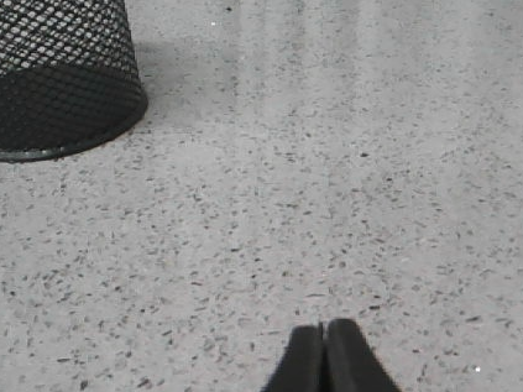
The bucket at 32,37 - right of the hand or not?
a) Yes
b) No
b
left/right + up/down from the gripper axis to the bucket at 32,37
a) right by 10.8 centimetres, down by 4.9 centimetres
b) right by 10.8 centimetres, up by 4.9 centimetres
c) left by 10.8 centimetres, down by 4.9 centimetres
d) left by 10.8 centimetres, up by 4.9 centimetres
d
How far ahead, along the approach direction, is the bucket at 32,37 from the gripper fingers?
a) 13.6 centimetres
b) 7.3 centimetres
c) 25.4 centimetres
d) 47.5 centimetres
a
